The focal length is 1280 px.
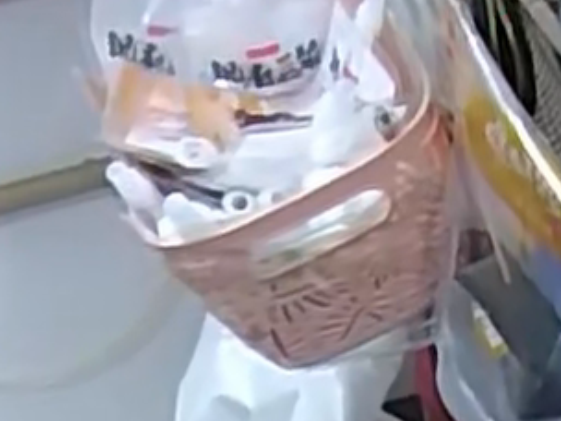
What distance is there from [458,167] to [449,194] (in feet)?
0.057

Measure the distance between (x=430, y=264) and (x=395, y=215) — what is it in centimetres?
4.3

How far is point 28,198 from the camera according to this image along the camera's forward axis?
3.615ft

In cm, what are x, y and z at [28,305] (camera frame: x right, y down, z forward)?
(-21.8, 8.2, 115.8)

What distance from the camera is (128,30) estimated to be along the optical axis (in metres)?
0.790

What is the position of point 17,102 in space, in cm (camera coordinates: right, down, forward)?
(-20.9, -8.7, 105.0)

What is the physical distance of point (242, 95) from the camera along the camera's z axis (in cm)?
80.1

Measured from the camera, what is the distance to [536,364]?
1.745 feet

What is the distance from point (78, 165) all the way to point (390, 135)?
1.775 feet

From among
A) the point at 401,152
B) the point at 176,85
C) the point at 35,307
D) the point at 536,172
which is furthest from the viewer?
the point at 35,307

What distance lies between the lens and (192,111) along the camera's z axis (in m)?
0.756

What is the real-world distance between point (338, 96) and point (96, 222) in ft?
1.679

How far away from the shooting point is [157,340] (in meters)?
1.178

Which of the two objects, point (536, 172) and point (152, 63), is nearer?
point (536, 172)

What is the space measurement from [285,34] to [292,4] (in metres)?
0.020

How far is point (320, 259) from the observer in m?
0.616

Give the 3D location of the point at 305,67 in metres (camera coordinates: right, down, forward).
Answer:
(0.015, -0.089, 0.799)

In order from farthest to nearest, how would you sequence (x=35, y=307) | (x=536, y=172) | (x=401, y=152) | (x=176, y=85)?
(x=35, y=307)
(x=176, y=85)
(x=401, y=152)
(x=536, y=172)

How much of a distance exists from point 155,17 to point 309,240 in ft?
0.784

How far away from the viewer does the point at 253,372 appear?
95.4 centimetres

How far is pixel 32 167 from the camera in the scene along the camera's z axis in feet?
3.564

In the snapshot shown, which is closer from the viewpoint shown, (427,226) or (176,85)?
(427,226)
